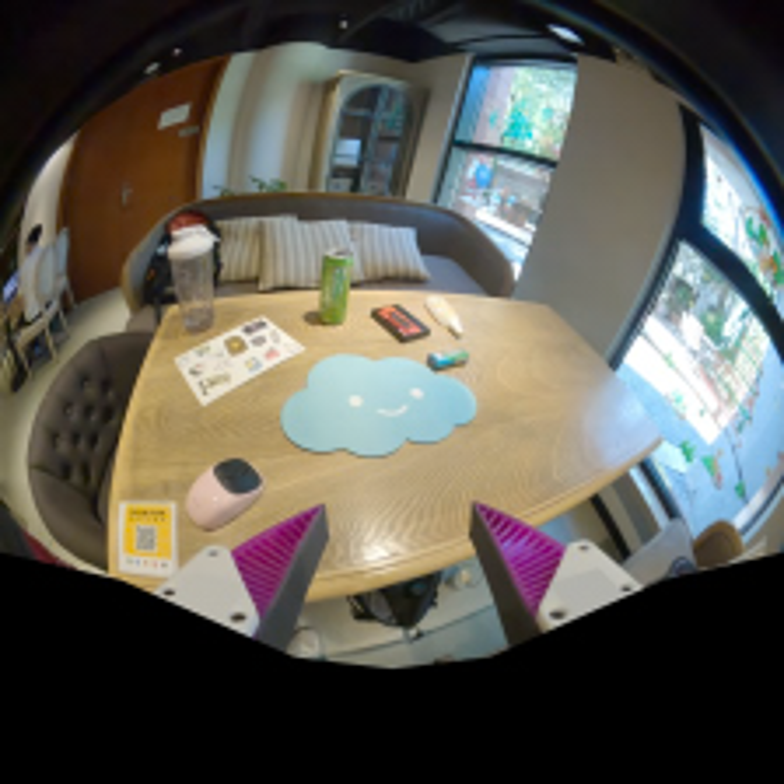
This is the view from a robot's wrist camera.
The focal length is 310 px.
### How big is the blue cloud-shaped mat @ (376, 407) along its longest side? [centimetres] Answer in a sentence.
In real life, the blue cloud-shaped mat @ (376, 407) is about 29.5 cm long.

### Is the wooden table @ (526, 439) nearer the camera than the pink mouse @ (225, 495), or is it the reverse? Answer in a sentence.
Comparing how far the wooden table @ (526, 439) and the pink mouse @ (225, 495) are from the camera, the nearer is the pink mouse.

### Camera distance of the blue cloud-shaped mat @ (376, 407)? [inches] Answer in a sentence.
From the lens, the blue cloud-shaped mat @ (376, 407) is about 18.4 in away.

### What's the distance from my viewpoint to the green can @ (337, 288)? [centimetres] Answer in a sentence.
The range from the camera to the green can @ (337, 288) is 55.5 cm.

